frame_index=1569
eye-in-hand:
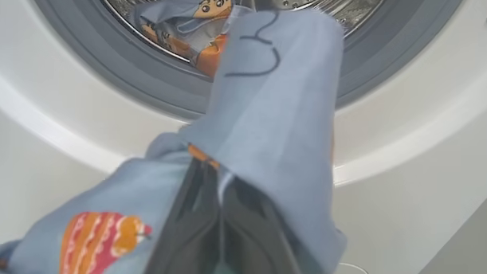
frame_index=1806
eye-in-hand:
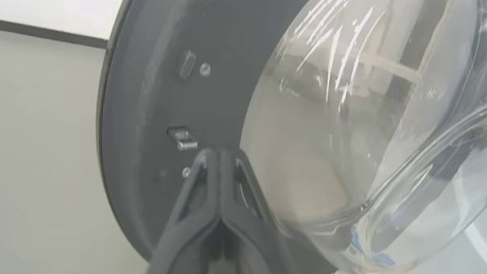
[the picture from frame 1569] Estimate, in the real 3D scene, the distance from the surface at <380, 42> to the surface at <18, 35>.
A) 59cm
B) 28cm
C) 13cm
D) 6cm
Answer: B
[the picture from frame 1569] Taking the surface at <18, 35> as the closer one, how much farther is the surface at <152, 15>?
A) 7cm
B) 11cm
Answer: B
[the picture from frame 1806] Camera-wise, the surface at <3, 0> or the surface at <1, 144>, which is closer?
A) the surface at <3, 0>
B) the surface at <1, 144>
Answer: B
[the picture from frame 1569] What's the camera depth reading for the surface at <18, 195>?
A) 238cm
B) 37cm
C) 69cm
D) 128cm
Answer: B
